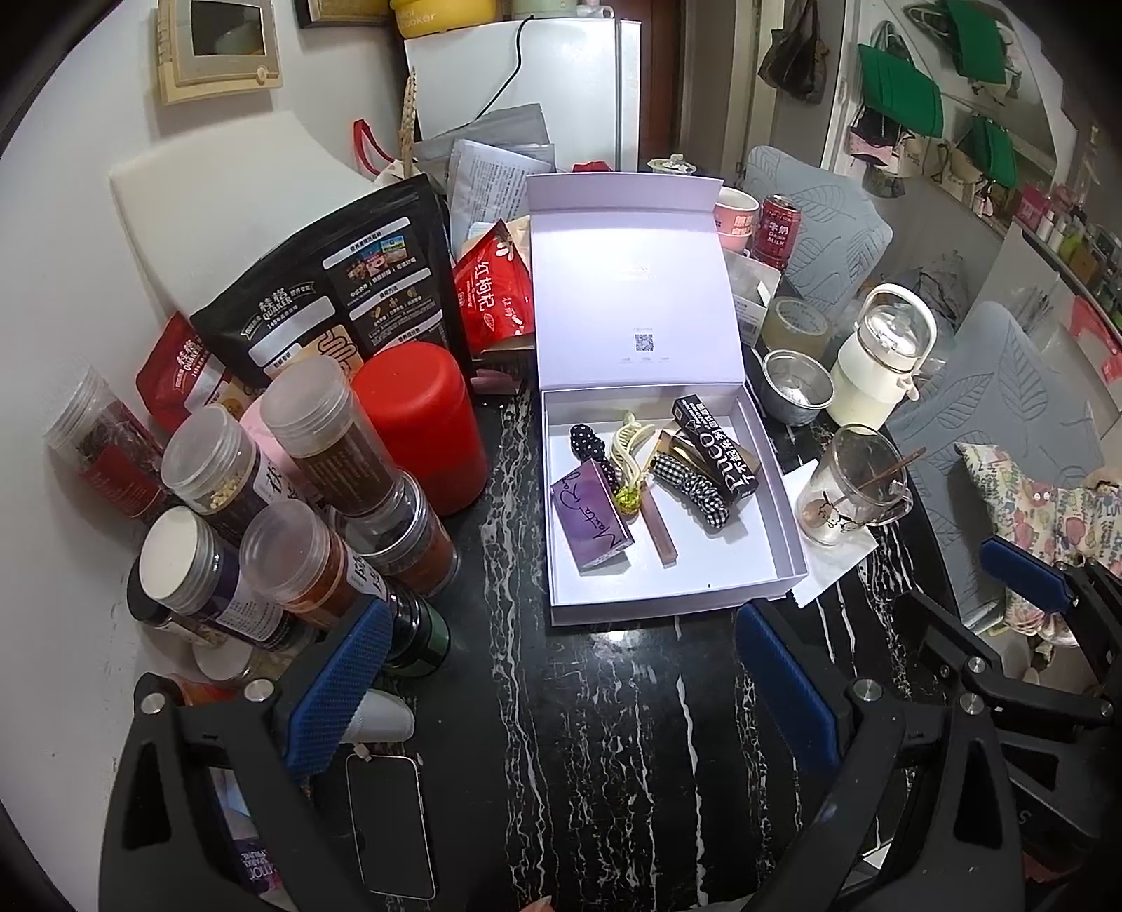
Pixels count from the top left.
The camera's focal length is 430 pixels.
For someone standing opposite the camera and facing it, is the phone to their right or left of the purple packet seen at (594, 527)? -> right
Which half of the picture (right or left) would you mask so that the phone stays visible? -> right
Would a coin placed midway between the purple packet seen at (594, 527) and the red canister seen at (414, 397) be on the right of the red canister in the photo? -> yes
